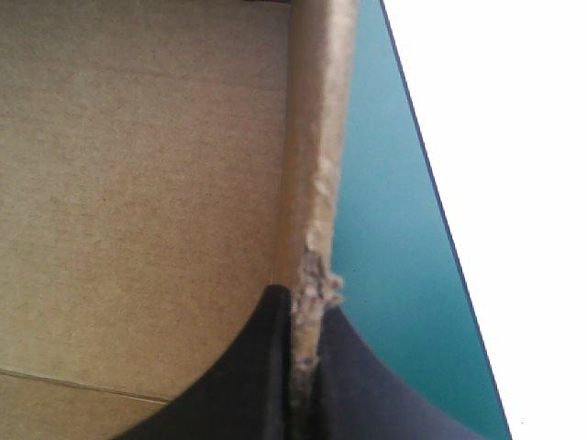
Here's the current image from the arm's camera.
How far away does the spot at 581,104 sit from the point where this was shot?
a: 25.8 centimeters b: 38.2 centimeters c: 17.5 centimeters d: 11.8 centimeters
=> a
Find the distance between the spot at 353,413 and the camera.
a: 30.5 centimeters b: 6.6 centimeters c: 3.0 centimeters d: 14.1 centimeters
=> b
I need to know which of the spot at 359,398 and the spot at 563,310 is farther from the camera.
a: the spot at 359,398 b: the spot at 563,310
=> b
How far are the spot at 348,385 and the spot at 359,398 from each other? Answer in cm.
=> 0.4 centimeters.
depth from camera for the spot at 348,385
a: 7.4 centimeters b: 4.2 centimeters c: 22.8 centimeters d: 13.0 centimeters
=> a
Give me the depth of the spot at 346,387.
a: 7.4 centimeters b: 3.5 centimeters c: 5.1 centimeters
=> a
